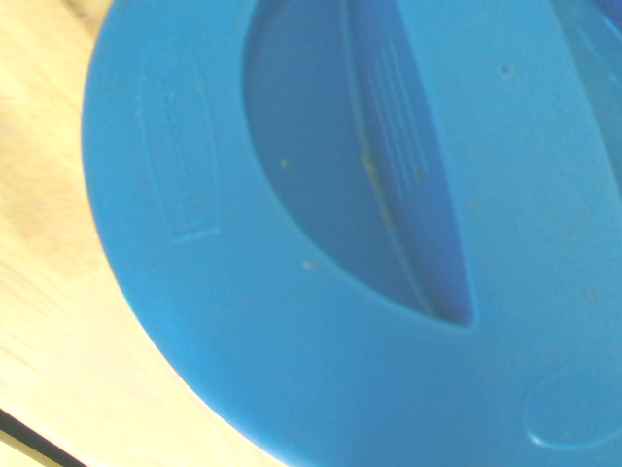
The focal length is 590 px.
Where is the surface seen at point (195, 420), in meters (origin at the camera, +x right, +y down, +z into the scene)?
(-0.093, 0.154, 0.474)

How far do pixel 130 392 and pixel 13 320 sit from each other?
10.2cm

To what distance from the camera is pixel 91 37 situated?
317 mm

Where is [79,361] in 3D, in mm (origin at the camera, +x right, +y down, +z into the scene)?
(-164, 94, 419)

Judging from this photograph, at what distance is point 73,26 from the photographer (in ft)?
1.02

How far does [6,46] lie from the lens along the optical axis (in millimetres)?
308

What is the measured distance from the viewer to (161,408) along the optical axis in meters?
0.46

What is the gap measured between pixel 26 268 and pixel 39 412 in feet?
0.41

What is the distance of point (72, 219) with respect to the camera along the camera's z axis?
36.5 centimetres

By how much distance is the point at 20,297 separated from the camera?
38.3cm

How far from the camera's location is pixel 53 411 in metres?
0.43

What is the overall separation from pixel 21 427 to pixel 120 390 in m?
0.08

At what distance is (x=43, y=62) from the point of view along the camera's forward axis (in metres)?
0.32

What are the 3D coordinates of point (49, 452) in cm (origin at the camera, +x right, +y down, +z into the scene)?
(-20.2, 17.3, 45.7)

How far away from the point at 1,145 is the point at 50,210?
0.154 feet

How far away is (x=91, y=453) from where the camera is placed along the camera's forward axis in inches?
18.29
